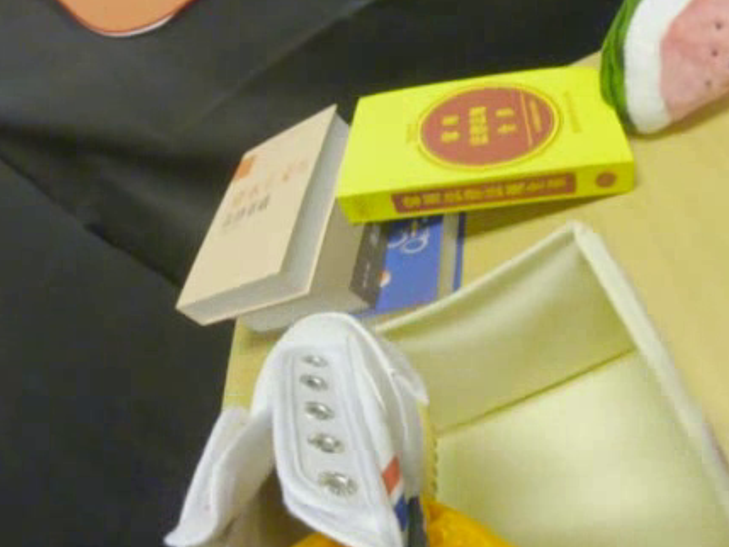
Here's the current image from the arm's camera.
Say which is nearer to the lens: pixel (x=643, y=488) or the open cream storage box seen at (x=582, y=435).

pixel (x=643, y=488)

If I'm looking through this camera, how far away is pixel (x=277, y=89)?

approx. 72.6 cm

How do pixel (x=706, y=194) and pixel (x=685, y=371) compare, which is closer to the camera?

pixel (x=685, y=371)

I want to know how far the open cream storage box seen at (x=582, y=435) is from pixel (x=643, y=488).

approx. 6.2 cm

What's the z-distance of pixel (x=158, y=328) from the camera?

approx. 94.4 cm

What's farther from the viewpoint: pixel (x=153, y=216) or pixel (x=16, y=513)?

pixel (x=153, y=216)

